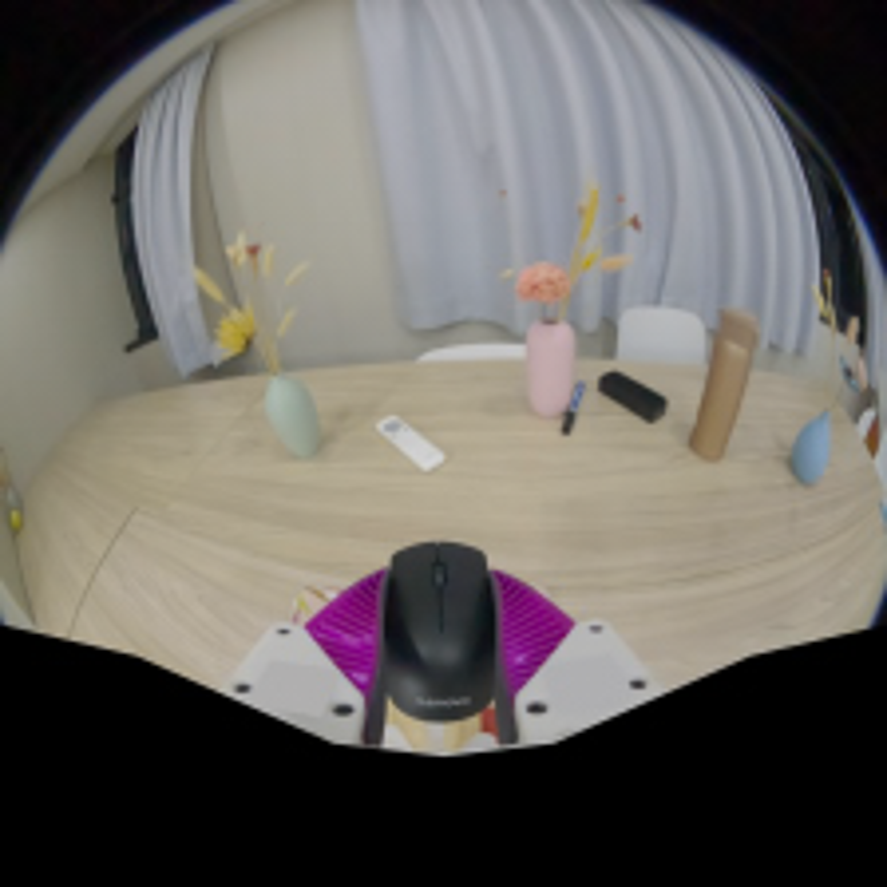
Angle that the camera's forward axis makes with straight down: 52 degrees
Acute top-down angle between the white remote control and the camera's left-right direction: 56 degrees
